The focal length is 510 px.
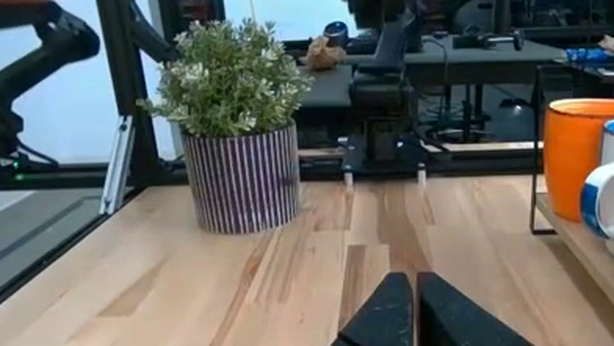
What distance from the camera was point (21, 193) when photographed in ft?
2.748

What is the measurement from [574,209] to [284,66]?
335mm

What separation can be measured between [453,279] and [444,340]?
1.336 feet

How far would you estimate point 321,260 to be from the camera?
0.519m

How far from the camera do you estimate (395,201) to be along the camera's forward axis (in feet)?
2.169

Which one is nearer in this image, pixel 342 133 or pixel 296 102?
pixel 296 102

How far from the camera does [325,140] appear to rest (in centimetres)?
101.9

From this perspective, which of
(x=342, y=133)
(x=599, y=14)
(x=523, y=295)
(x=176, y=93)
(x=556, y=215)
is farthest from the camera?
(x=599, y=14)

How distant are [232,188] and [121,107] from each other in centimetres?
26.8

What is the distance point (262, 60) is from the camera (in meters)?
0.554

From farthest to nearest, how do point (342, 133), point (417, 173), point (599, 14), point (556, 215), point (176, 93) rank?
1. point (599, 14)
2. point (342, 133)
3. point (417, 173)
4. point (176, 93)
5. point (556, 215)

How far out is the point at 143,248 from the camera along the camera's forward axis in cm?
59.0

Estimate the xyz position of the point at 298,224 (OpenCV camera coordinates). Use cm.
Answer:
(-0.9, 6.3, 61.4)

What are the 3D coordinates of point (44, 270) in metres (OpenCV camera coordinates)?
(-0.272, 0.103, 0.560)

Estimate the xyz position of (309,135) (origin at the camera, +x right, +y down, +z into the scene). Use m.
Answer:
(0.008, -0.073, 1.031)

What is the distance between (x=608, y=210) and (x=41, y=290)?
510 mm

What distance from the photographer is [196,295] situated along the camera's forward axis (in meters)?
0.477

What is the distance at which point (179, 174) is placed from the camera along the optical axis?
0.795 metres

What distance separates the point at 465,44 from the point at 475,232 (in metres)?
0.663

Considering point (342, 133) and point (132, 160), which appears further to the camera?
point (342, 133)

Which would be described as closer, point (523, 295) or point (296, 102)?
point (523, 295)

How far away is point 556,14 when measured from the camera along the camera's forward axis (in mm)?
2806

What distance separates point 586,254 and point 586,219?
0.057m
